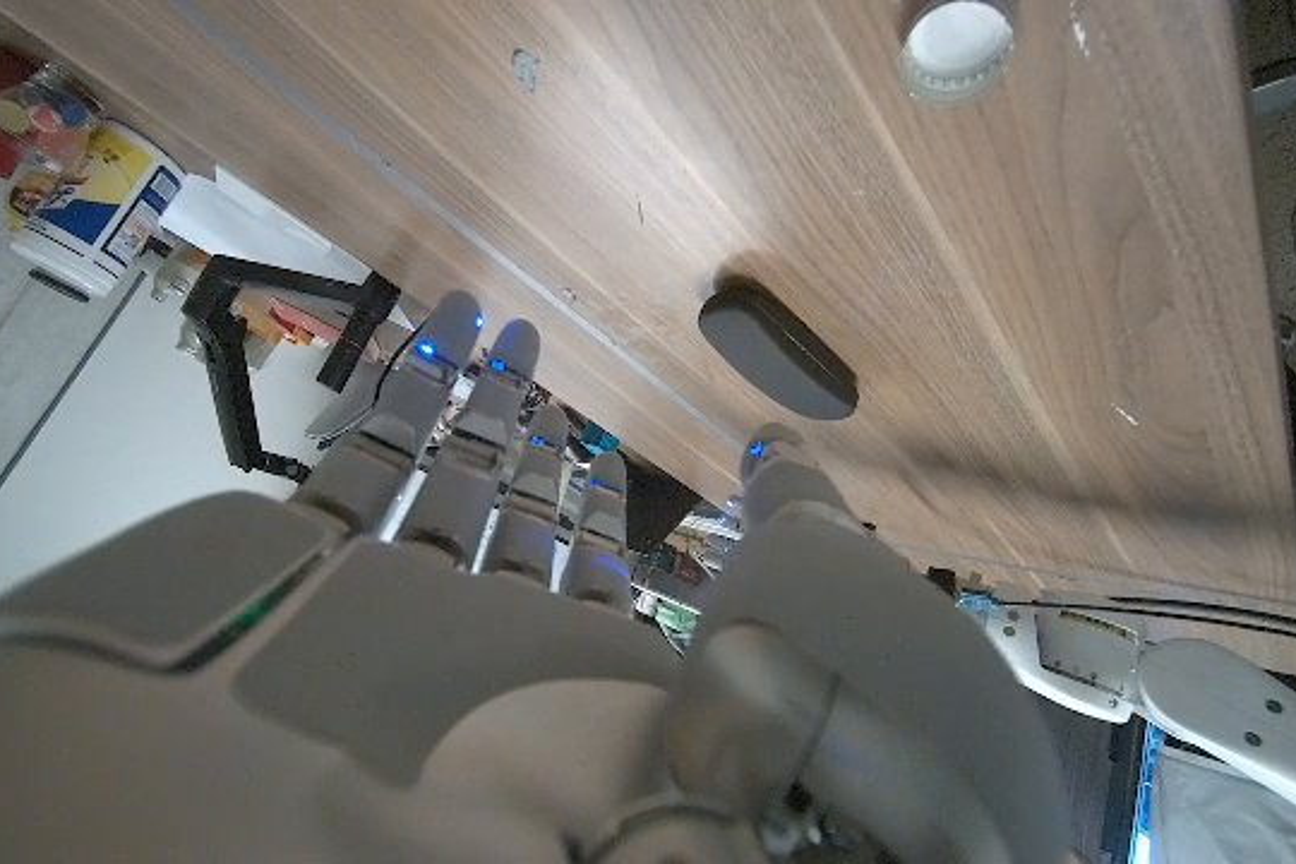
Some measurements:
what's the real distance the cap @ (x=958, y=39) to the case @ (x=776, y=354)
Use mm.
It's about 219 mm.
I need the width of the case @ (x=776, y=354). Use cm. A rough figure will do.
I'd estimate 6 cm.
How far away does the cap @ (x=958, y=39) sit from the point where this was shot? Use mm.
Somewhere near 202 mm.
